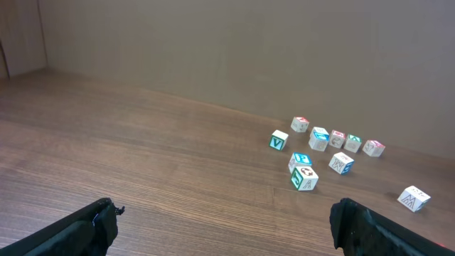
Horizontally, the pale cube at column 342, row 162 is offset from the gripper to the right.
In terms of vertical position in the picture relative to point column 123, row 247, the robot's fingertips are further up.
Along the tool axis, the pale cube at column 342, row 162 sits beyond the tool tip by 31 centimeters.
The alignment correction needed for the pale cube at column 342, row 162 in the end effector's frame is 23 centimeters to the right and 19 centimeters down.
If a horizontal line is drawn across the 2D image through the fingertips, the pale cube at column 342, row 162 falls above it.
